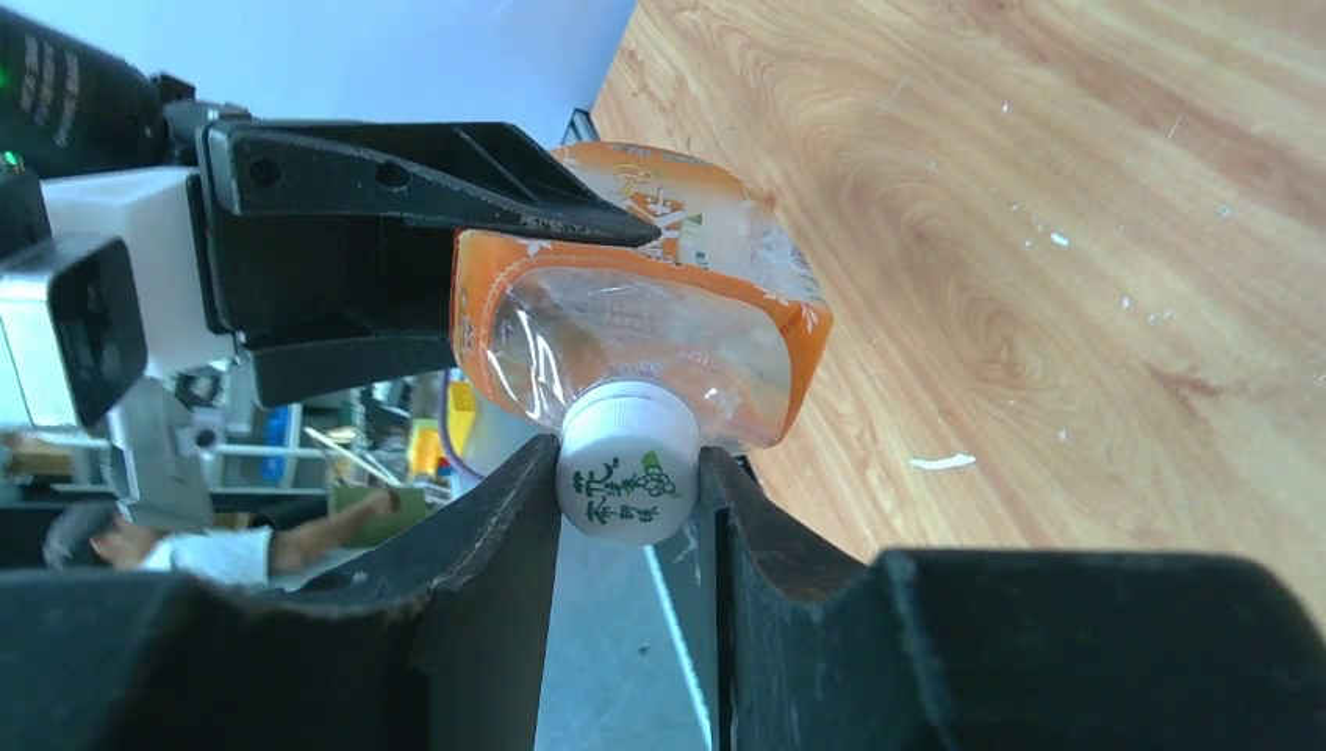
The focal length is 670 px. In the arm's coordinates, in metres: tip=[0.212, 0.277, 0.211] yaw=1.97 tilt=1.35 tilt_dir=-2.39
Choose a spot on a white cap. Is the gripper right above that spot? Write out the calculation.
White cap: at (627, 462)
Spot straight below the gripper: (1084, 496)
Gap right in the image ≈ 0.012 m, ignoring height (the point only appears left of the landing spot because of the viewpoint)
Gap up in the image ≈ -0.004 m
Image right, in the arm's axes = (cos(yaw), sin(yaw)) = (cos(1.97), sin(1.97)) = (-0.389, 0.921)
Image up, in the arm's axes = (-sin(yaw), cos(yaw)) = (-0.921, -0.389)
Move = gap right * image right + gap up * image up = 0.012 * (-0.389, 0.921) + (-0.004) * (-0.921, -0.389) = (-0.001, 0.013) m
Target = tip + move = (0.212, 0.277) + (-0.001, 0.013) = (0.211, 0.290) m
Length of the move = sqrt((-0.001)^2 + 0.013^2) = 0.013 m
Lined up (within 0.02 m)? 0.013 < 0.02, so yes
